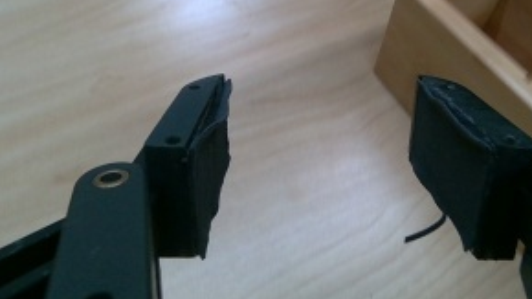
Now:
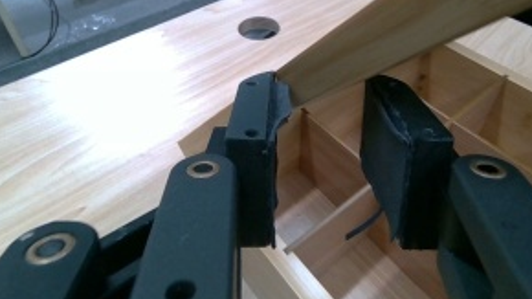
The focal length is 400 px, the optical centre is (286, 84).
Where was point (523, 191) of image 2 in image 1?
on the gripper
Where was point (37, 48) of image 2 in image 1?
out of view
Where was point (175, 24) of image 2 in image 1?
out of view
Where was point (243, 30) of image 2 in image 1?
out of view
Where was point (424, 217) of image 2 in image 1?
on the gripper
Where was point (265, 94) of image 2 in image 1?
on the gripper
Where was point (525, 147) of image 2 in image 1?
out of view
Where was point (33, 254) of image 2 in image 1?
on the gripper
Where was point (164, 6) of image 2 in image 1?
out of view
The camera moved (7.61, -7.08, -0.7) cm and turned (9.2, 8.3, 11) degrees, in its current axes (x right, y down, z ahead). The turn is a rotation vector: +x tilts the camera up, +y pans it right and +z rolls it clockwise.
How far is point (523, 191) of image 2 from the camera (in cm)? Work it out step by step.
Match in image 1: it moves with the camera, so can't triangulate
Depth ≈ 6.2 cm
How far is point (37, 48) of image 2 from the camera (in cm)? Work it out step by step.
Match in image 1: out of view, so can't triangulate
Depth ≈ 153.4 cm
